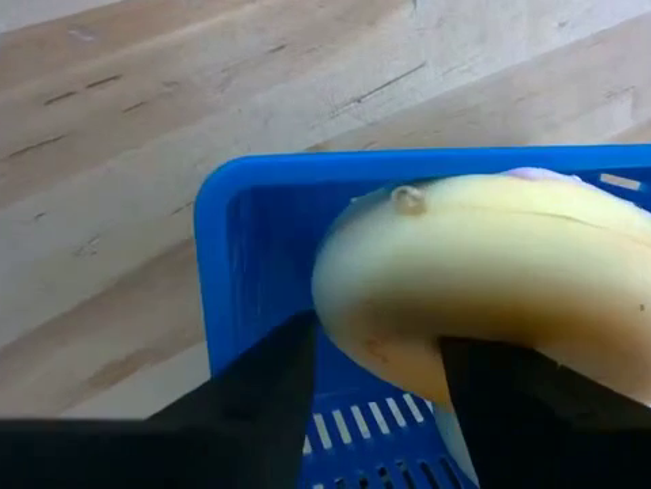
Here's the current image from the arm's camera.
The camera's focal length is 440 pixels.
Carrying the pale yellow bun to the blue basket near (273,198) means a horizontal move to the left in the frame.
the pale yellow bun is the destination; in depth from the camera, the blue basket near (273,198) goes closer
